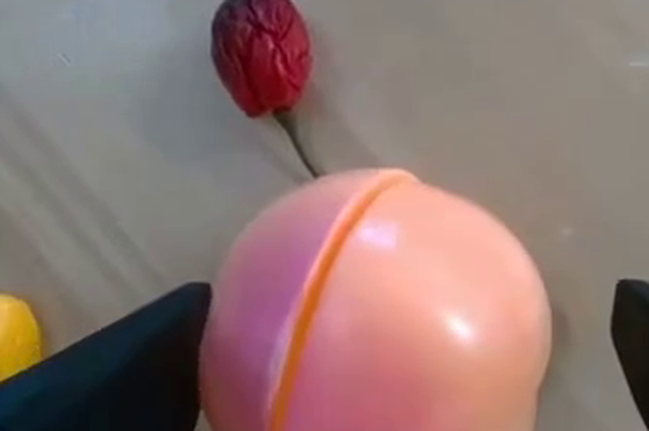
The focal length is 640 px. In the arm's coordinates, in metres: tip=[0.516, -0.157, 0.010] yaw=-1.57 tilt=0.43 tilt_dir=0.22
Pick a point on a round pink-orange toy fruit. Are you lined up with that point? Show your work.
Round pink-orange toy fruit: at (377, 340)
Spot straight below the gripper: (423, 310)
Gap right in the image ≈ -0.005 m
Gap up in the image ≈ -0.001 m
Image right, in the arm's axes = (cos(yaw), sin(yaw)) = (cos(-1.57), sin(-1.57)) = (0.001, -1.000)
Image up, in the arm's axes = (-sin(yaw), cos(yaw)) = (1.000, 0.001)
Move = gap right * image right + gap up * image up = -0.005 * (0.001, -1.000) + (-0.001) * (1.000, 0.001) = (-0.001, 0.005) m
Target = tip + move = (0.516, -0.157) + (-0.001, 0.005) = (0.515, -0.152) m
Distance to move = sqrt((-0.001)^2 + 0.005^2) = 0.005 m
Lined up (within 0.02 m)? 0.005 < 0.02, so yes
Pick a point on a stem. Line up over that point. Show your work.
Stem: at (282, 117)
Spot straight below the gripper: (423, 310)
Gap right in the image ≈ -0.025 m
Gap up in the image ≈ 0.034 m
Image right, in the arm's axes = (cos(yaw), sin(yaw)) = (cos(-1.57), sin(-1.57)) = (0.001, -1.000)
Image up, in the arm's axes = (-sin(yaw), cos(yaw)) = (1.000, 0.001)
Move = gap right * image right + gap up * image up = -0.025 * (0.001, -1.000) + 0.034 * (1.000, 0.001) = (0.034, 0.025) m
Target = tip + move = (0.516, -0.157) + (0.034, 0.025) = (0.550, -0.132) m
Distance to move = sqrt(0.034^2 + 0.025^2) = 0.042 m
Lined up to begin with (within 0.02 m)? 0.042 >= 0.02, so no
